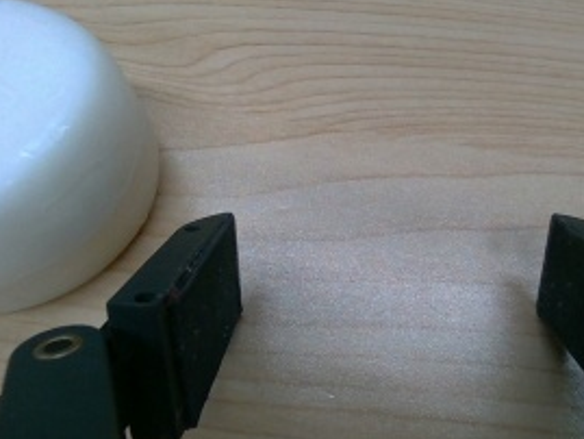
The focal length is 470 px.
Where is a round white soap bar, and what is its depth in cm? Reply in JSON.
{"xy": [24, 144], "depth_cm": 8.2}
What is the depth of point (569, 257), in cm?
8.3
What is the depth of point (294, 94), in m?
0.136
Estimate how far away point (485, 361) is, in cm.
10.2
